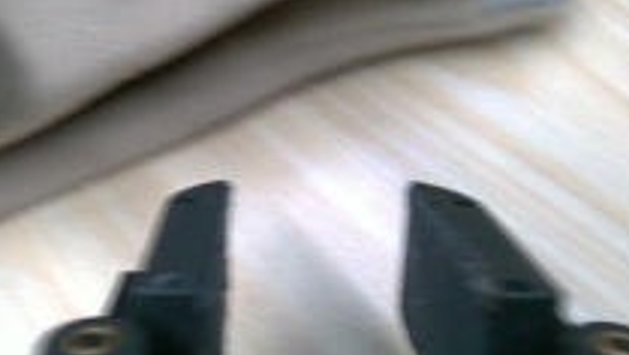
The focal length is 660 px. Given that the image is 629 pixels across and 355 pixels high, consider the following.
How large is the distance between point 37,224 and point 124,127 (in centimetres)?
2.9

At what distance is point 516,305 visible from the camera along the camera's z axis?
0.230 feet

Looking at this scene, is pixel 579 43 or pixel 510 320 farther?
pixel 579 43

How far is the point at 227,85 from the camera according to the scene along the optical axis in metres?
0.149

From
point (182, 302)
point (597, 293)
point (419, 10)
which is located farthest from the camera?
point (419, 10)

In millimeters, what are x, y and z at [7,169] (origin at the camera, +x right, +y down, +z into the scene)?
(-68, -2, 140)

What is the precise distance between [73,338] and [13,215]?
0.082m

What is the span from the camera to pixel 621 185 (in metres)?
0.136

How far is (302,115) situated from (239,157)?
17mm

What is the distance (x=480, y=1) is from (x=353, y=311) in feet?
0.251

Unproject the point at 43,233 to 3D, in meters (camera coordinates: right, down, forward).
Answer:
(-0.057, 0.012, 0.133)

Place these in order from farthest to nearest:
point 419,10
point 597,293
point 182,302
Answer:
point 419,10 > point 597,293 > point 182,302

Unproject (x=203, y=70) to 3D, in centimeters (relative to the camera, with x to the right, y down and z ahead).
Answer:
(-2.6, -2.5, 15.0)

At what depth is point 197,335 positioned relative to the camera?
0.224 feet

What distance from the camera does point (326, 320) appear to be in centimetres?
12.3

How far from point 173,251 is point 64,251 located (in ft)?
0.212

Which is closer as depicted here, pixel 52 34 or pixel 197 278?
pixel 197 278

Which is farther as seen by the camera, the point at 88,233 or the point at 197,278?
the point at 88,233

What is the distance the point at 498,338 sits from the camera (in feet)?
0.233

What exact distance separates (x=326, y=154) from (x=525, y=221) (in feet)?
0.137

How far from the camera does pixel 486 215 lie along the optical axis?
8.9 cm

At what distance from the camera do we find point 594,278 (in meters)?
0.127

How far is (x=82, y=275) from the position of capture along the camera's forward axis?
0.128 meters
